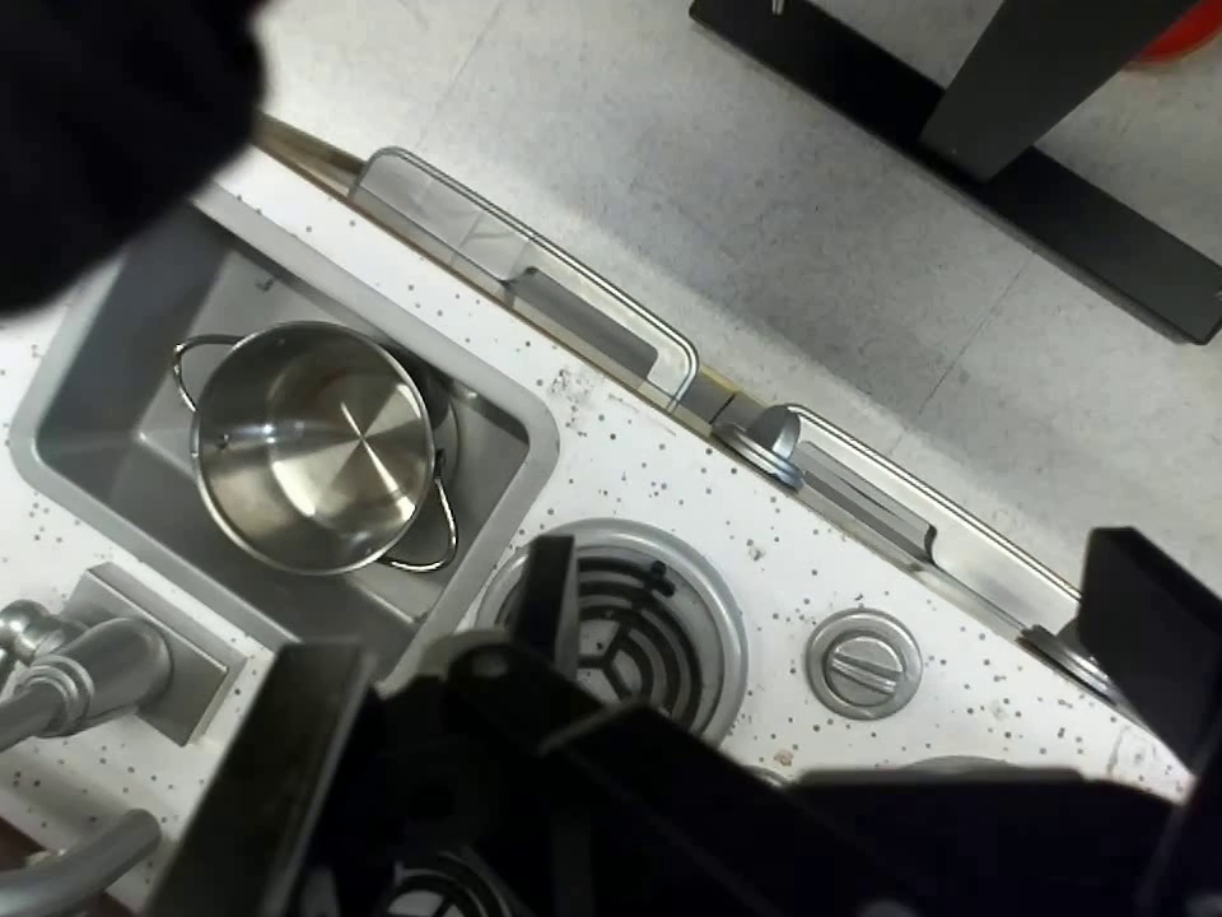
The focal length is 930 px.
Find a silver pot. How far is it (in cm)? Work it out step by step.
Position in the image: (312, 437)
Opposite edges: (284, 323), (343, 572)
Apparent size = sqrt((343 - 284)**2 + (572 - 323)**2) = 256 px
True size ~ 13.3 cm
Depth = focal length * true size / apparent size = 930 * 13.3 / 256 = 48.3 cm
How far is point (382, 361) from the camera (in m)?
0.48
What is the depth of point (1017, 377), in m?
0.97
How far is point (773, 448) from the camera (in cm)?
46.9
